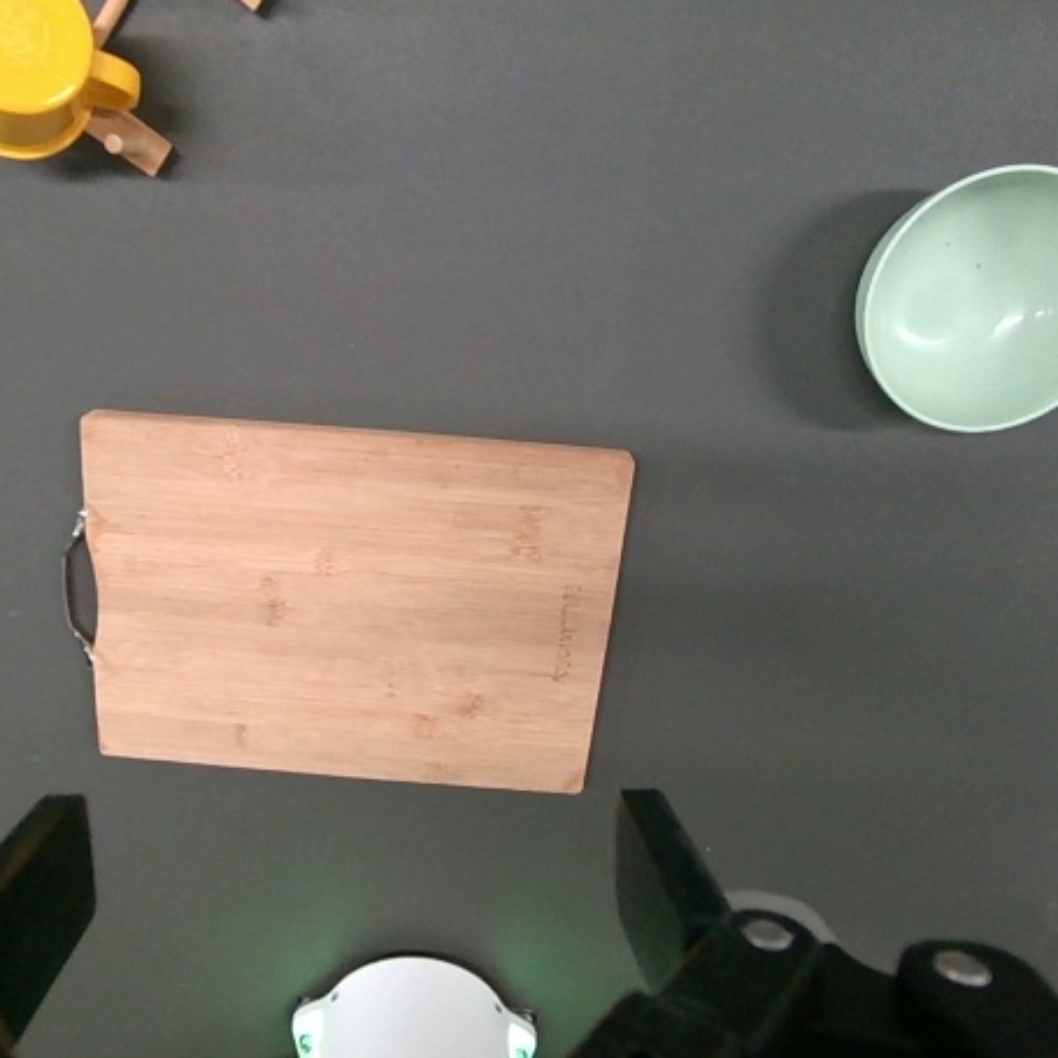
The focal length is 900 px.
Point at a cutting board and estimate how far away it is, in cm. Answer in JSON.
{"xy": [331, 603], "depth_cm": 56.9}
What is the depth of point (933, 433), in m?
0.53
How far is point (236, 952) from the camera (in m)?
0.68
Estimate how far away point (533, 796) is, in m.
0.62
